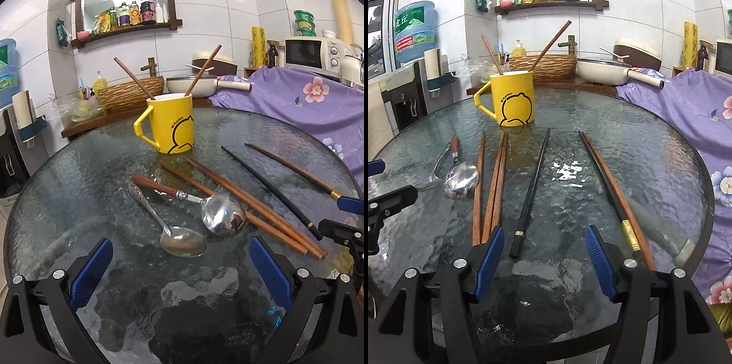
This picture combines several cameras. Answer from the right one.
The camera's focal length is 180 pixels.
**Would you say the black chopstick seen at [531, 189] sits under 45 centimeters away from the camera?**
Yes.

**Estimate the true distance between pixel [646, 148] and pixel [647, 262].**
21.6 centimeters.

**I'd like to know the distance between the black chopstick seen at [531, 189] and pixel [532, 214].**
3.4 centimeters.

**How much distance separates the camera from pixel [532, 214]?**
16.8 centimeters.

